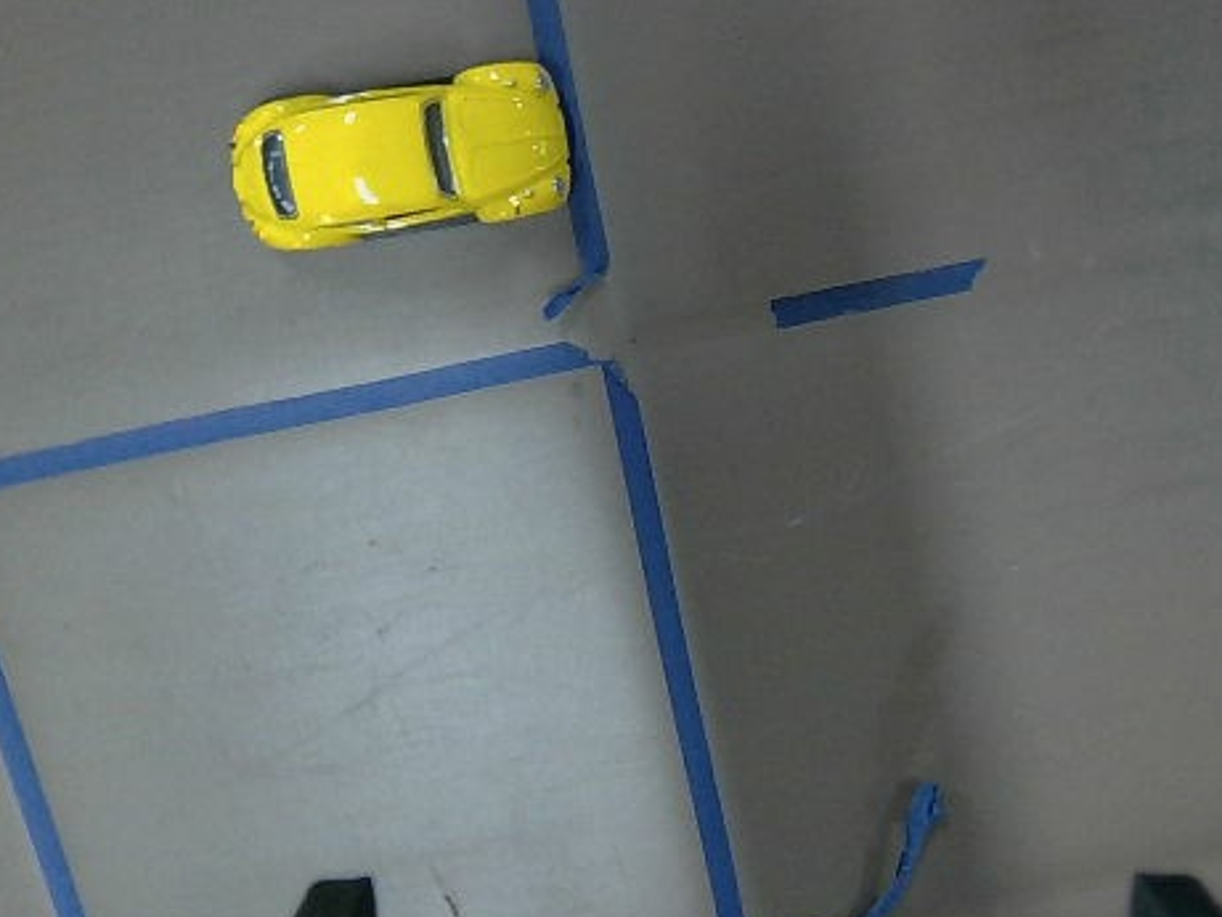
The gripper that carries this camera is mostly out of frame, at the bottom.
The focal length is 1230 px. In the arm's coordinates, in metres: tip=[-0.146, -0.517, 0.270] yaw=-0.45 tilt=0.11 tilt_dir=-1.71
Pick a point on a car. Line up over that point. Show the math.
Car: pixel (335, 170)
Where the gripper would land: (671, 441)
Offset right in the picture ≈ -0.104 m
Offset up in the picture ≈ 0.095 m
Picture right, in the arm's axes = (cos(yaw), sin(yaw)) = (cos(-0.45), sin(-0.45)) = (0.900, -0.435)
Picture up, in the arm's axes = (-sin(yaw), cos(yaw)) = (0.435, 0.900)
Move = offset right × picture right + offset up × picture up = -0.104 × (0.900, -0.435) + 0.095 × (0.435, 0.900) = (-0.052, 0.131) m
New position = tip + move = (-0.146, -0.517) + (-0.052, 0.131) = (-0.198, -0.386) m
Length of the move = √((-0.052)² + 0.131²) = 0.141 m
Lined up before moving (within 0.02 m)? 0.141 ≥ 0.02, so no
